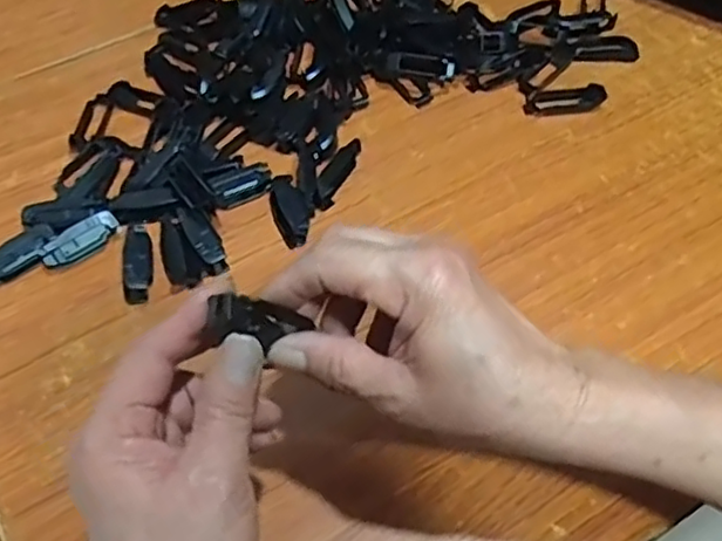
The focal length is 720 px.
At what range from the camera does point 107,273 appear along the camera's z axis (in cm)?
45.1

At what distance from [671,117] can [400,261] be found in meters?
0.33

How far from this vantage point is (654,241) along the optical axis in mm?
456

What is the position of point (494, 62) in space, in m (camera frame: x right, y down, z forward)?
(0.099, -0.155, 0.532)

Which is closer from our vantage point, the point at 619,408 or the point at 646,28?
the point at 619,408

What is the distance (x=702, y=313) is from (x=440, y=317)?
0.779 ft

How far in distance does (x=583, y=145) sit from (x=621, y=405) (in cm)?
27.1

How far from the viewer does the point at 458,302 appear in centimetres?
27.0

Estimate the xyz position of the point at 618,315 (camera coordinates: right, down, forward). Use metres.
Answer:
(0.155, 0.027, 0.428)

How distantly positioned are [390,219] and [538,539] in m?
0.21

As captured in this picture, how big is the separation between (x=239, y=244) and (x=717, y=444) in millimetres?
300

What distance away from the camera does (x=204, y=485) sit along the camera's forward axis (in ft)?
0.86

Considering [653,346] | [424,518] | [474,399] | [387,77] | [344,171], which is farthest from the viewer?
[387,77]

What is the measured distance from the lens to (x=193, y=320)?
300mm

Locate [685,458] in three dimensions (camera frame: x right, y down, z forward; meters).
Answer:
(0.126, 0.073, 0.276)

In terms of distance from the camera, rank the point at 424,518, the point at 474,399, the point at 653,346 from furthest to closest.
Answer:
the point at 653,346, the point at 424,518, the point at 474,399

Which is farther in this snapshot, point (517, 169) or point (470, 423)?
point (517, 169)

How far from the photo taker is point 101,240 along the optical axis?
1.504 ft

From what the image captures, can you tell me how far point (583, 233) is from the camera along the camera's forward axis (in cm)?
46.1

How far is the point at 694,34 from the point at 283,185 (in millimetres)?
348

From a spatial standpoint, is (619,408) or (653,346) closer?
(619,408)

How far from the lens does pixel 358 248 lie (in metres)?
0.28

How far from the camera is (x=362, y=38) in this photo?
0.55 meters
